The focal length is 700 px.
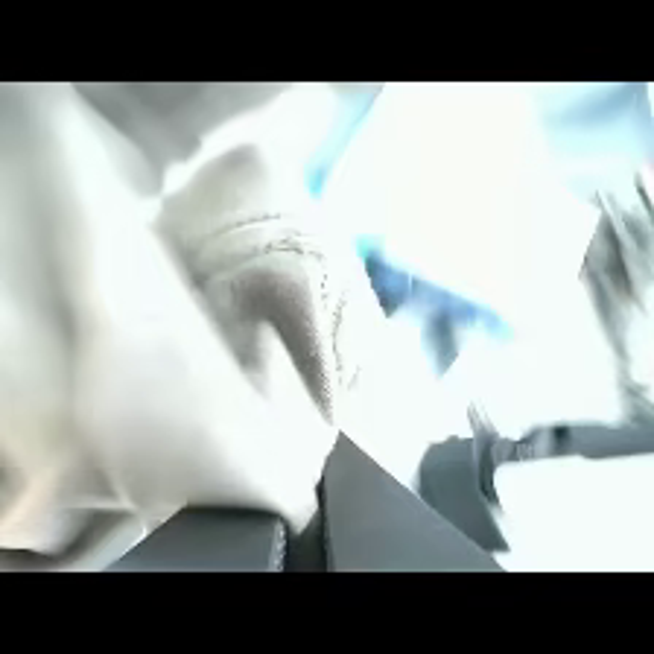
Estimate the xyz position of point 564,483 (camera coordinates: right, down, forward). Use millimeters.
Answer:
(246, 137, 662)

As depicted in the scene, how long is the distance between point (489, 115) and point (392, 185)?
0.131m

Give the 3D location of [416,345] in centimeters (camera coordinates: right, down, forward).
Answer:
(12.9, 0.9, 81.2)

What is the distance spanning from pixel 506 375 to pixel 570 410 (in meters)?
0.194

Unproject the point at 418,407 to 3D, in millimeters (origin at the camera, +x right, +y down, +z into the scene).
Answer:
(129, 78, 790)

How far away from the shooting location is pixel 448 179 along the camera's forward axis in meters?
0.729

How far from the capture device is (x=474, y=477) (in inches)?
27.29

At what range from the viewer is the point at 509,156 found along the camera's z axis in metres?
0.751

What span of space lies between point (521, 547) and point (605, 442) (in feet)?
0.465

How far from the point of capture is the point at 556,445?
2.179 feet

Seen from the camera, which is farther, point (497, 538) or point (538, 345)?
point (538, 345)

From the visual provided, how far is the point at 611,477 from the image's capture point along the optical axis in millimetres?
641

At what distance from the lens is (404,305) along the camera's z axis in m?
0.793

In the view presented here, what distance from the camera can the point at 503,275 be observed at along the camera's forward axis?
777mm

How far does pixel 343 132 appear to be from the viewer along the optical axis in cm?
70.5

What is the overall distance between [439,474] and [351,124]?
14.64 inches

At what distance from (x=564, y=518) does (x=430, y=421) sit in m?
0.181

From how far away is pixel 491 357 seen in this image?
2.991 feet

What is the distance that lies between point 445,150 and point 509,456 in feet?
1.038

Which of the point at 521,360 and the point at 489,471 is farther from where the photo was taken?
the point at 521,360
